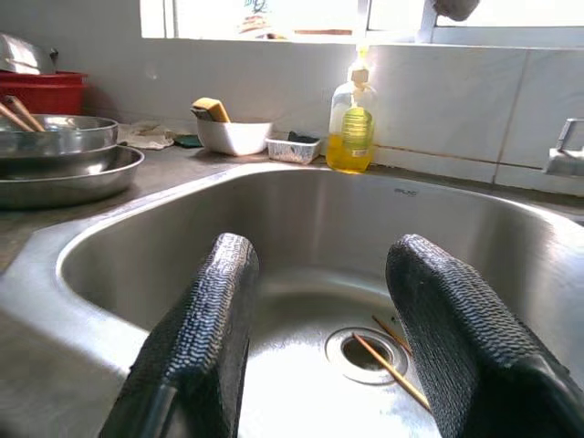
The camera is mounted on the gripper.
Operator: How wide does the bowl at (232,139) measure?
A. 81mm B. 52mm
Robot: B
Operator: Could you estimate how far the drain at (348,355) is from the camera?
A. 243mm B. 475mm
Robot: B
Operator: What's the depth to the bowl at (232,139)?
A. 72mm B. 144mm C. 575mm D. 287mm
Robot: C
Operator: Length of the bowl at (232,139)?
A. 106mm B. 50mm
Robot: A
